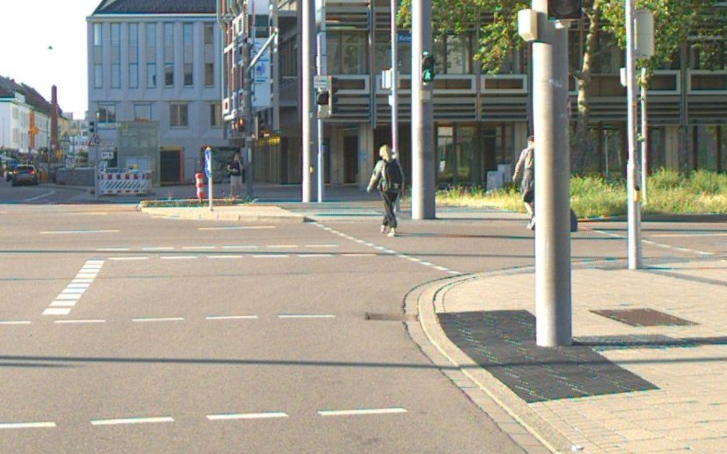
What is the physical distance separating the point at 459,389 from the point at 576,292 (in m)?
6.31

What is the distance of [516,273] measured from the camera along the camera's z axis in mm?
18232

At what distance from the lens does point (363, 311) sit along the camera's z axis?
13.9 metres

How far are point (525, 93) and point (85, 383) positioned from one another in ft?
197

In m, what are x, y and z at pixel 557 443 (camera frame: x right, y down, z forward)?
(1.03, 1.10, 7.82)

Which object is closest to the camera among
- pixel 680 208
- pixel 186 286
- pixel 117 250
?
pixel 186 286

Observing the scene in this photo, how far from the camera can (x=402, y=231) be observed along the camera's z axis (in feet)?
84.6

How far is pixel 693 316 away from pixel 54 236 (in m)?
14.1

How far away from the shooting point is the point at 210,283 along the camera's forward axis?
16436 millimetres

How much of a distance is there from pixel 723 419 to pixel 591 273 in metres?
9.69

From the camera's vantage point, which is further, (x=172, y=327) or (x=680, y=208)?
(x=680, y=208)

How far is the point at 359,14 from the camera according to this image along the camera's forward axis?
66710 millimetres

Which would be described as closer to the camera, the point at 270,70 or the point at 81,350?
the point at 81,350

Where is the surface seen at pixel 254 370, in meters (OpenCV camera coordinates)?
(-0.77, 0.97, 10.12)

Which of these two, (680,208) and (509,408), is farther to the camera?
(680,208)

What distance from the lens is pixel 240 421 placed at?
8159 millimetres

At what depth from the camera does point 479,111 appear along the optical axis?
6702 cm

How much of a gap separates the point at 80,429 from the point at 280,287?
27.5 feet

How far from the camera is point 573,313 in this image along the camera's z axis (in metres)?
13.6

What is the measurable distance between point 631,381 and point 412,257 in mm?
11266

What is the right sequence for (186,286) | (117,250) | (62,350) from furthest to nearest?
1. (117,250)
2. (186,286)
3. (62,350)

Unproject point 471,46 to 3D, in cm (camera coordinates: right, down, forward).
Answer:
(512, -816, 6805)

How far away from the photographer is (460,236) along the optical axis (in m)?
25.0
